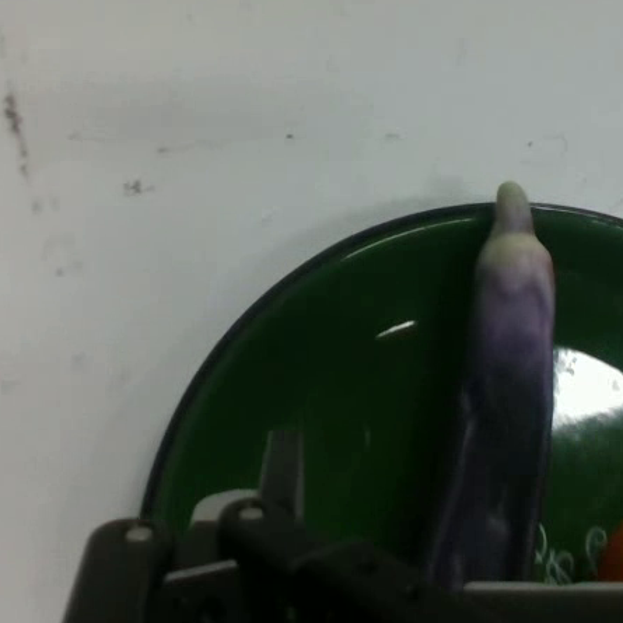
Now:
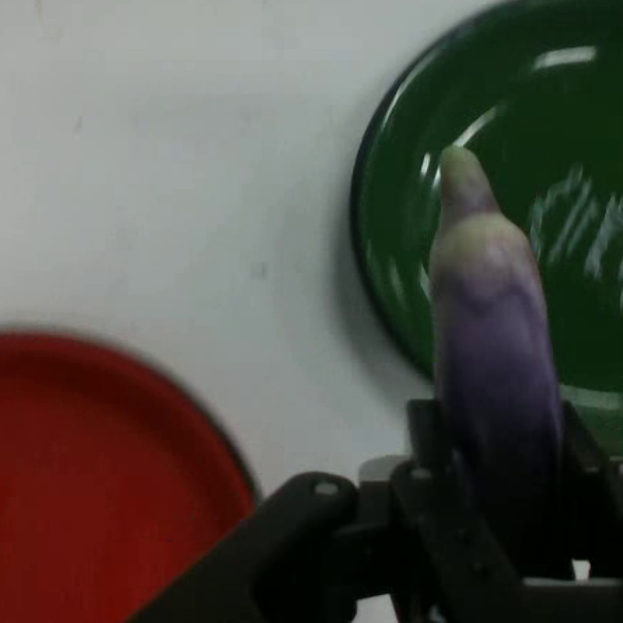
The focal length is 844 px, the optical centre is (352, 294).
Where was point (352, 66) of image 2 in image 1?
[157, 327]
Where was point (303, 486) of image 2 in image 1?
on the gripper
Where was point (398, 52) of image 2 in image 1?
[222, 305]
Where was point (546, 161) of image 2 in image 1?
[431, 477]
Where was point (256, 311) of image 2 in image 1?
out of view
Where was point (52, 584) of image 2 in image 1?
out of view
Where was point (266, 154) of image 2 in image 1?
[28, 470]
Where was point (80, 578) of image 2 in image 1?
out of view
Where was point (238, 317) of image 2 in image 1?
out of view
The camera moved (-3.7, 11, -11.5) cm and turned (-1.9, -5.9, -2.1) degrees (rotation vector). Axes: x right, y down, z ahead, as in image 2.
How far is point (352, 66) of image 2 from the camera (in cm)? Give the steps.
Match in image 1: (157, 327)
Lens distortion: small
With the camera's turn undone = (157, 327) rotated by (1.9, 5.9, 2.1) degrees = (246, 293)
Parallax in y = 293 − 66 = 227 px
Pixels from centre = 293 − 294 = -1 px
Depth = (focal length × move down − pixels from centre × move ahead) / parallax = (844 × 11 − (-1) × (-11.5)) / 227 = (9284 − 11.5) / 227 = 9272.5 / 227 = 40.8 cm
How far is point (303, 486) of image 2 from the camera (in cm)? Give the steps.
Match in image 1: it moves with the camera, so can't triangulate
Estimated depth ≈ 13.6 cm
